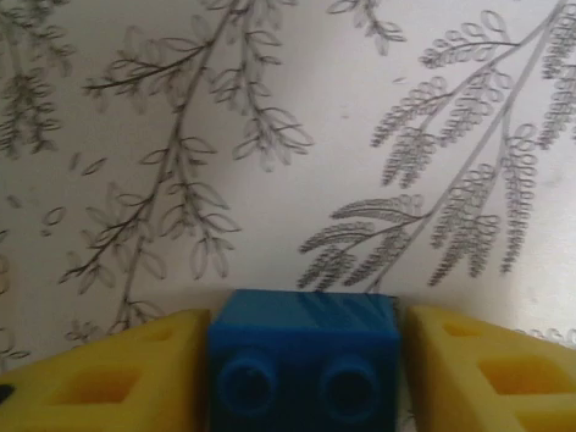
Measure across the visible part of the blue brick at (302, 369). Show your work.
Physical span: about 3.1 cm
Edge pixels: (206, 369), (398, 369)
Apparent span = 398 - 206 = 192 px
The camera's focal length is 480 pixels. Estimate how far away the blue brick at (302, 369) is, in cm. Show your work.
Depth = focal length * physical span / apparent span = 480 * 3.1 / 192 = 7.8 cm
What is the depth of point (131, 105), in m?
0.098
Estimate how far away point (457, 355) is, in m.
0.070
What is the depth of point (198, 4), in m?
0.096
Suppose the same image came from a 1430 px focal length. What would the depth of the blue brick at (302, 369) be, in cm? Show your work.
Depth = focal length * physical span / apparent span = 1430 * 3.1 / 192 = 23.1 cm
